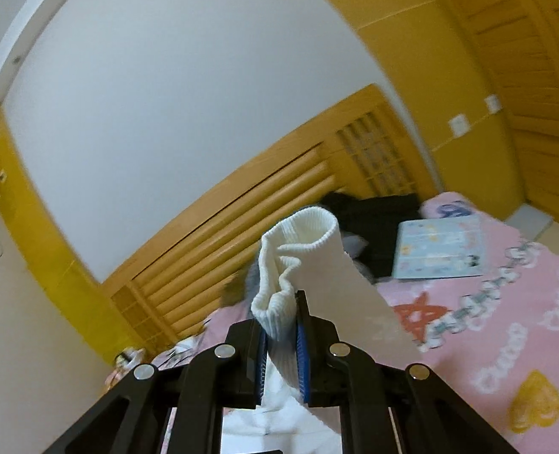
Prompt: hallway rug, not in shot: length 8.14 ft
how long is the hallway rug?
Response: The hallway rug is 8.14 ft long.

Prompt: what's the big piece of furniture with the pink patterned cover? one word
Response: bed

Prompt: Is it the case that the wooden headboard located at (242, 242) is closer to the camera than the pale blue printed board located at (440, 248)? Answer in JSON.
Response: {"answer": false}

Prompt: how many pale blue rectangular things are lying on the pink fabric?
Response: just one

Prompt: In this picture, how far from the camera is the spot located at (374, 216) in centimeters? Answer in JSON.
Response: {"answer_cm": 85.8}

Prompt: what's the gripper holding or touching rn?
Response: a whitish cloth

